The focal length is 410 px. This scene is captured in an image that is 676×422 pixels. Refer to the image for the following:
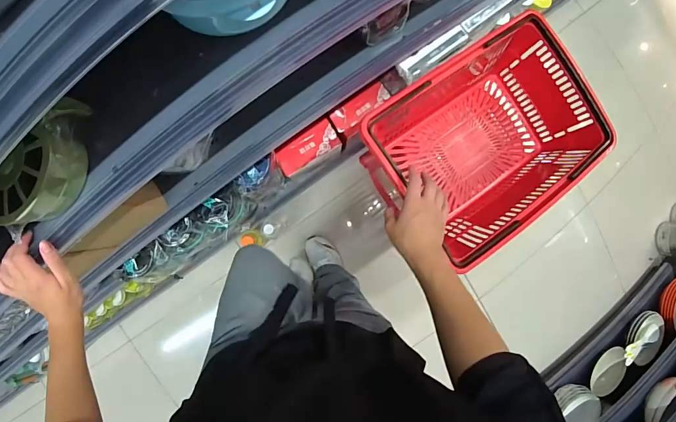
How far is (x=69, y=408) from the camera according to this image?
1.107ft

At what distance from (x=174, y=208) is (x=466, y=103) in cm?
71.0

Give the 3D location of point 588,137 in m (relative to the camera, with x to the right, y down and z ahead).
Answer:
(0.557, -0.160, 0.747)

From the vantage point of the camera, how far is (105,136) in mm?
424

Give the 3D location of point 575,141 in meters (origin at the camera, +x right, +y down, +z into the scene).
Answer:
(0.552, -0.158, 0.800)

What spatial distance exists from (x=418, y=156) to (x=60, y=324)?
796 millimetres

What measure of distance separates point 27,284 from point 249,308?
14.22 inches

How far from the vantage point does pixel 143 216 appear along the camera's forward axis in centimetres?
66.0

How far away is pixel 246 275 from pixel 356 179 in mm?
707

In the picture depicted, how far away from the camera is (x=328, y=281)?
1.207 meters

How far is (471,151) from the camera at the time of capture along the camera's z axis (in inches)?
36.87

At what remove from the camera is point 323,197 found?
134.6cm

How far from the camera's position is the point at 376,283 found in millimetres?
1241

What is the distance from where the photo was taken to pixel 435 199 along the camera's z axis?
608 millimetres

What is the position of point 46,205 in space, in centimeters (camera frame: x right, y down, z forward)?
(-30.3, -0.9, 34.5)

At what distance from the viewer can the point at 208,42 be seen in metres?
0.382

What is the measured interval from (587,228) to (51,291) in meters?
1.822
